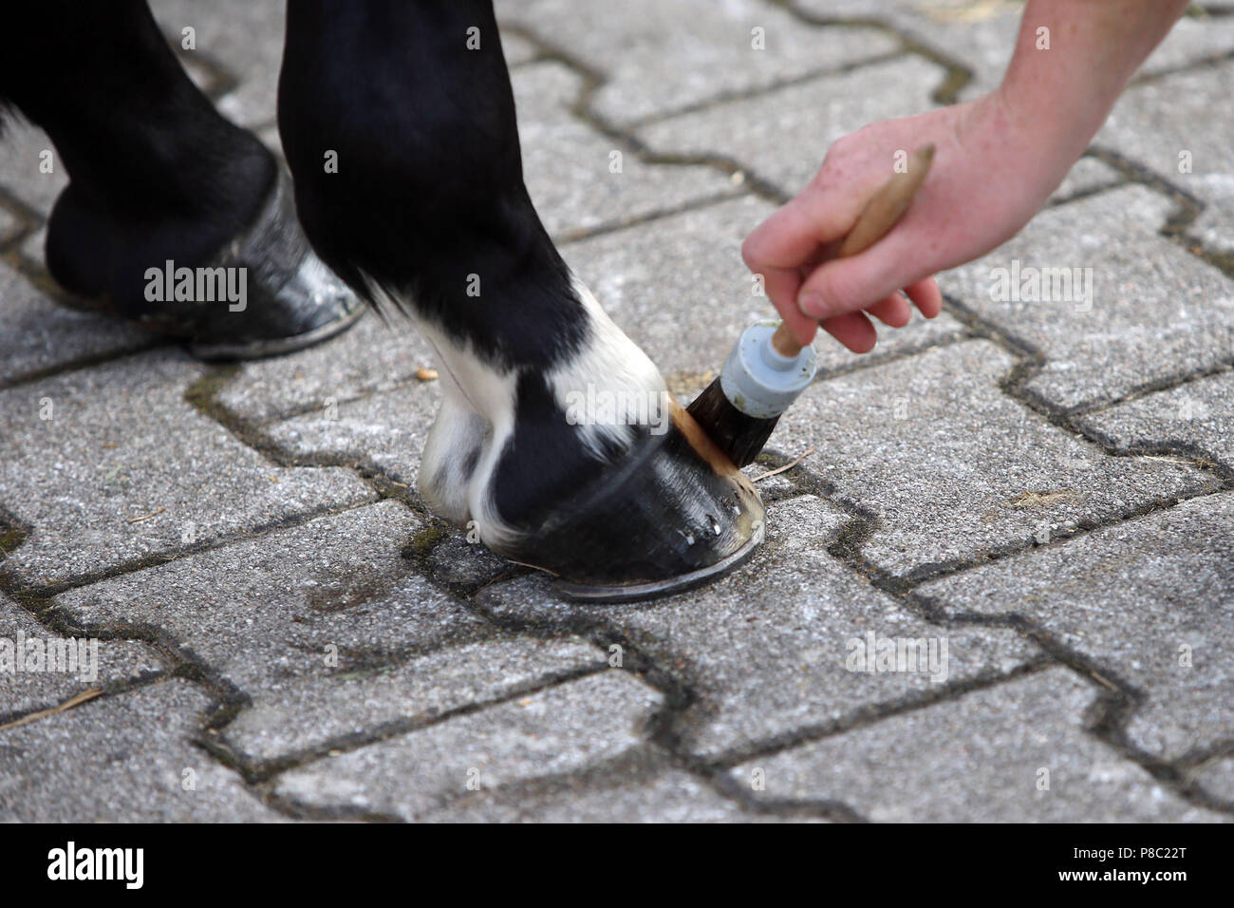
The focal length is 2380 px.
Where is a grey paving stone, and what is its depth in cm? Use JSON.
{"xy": [782, 640], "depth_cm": 96.7}
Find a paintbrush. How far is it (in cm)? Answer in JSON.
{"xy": [775, 348], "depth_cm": 97.0}
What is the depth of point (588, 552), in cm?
98.9
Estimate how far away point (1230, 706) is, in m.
0.907
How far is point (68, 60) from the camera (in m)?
1.162
